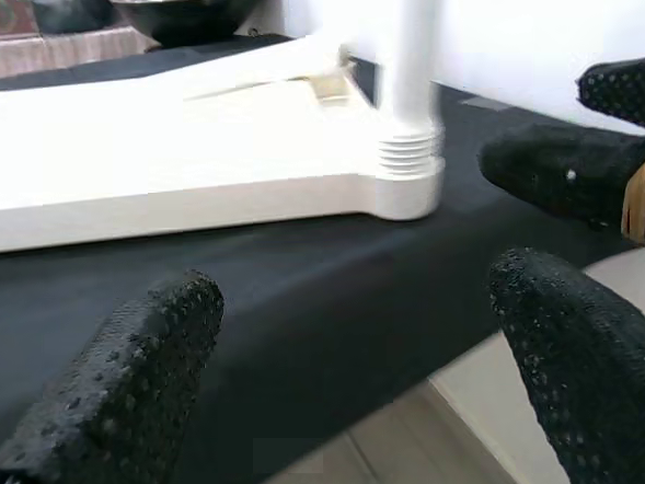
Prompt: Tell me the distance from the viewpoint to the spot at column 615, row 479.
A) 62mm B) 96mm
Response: A) 62mm

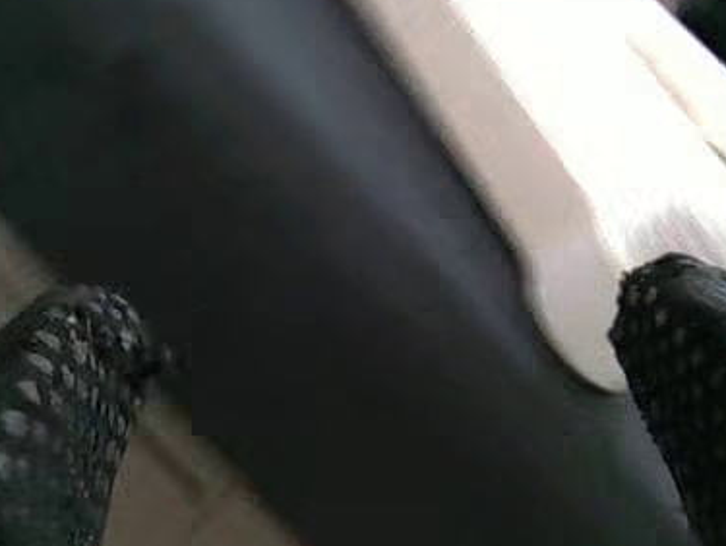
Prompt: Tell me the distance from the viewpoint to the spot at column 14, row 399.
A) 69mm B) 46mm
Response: A) 69mm

